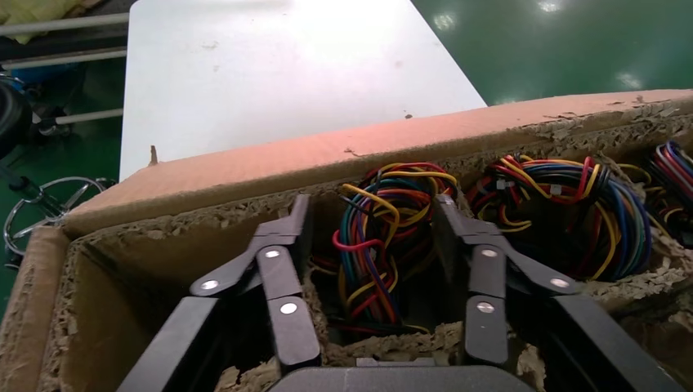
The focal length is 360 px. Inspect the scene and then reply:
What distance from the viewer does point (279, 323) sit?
8.6 centimetres

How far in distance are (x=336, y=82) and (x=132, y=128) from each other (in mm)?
340

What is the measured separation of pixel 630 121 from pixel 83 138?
6.147 feet

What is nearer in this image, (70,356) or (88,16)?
(70,356)

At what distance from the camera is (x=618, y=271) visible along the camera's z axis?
17.2cm

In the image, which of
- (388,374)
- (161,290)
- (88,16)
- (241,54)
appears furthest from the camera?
(88,16)

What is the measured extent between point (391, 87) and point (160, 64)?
42.4 centimetres

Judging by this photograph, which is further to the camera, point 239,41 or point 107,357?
point 239,41

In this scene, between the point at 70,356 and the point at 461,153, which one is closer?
the point at 70,356

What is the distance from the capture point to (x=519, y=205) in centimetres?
20.2

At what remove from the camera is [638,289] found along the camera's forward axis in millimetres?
169

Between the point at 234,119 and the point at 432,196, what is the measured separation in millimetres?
472

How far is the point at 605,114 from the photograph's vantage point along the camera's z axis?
20.0 cm

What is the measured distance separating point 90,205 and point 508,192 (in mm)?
209

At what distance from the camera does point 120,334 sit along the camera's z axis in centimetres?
17.3

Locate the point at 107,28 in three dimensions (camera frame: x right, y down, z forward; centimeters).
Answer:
(-80.4, -57.2, 117.5)

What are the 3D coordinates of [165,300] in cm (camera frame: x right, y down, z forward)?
(-10.9, 6.0, 21.1)

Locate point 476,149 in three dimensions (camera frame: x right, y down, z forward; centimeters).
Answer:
(6.8, -2.7, 19.0)

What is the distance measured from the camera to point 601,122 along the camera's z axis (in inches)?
7.94

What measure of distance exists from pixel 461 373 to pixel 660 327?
18.2 centimetres

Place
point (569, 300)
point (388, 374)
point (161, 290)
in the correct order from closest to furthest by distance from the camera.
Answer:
point (388, 374), point (569, 300), point (161, 290)

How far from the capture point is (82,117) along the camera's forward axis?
143.2 cm

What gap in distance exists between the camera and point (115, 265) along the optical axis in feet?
0.58
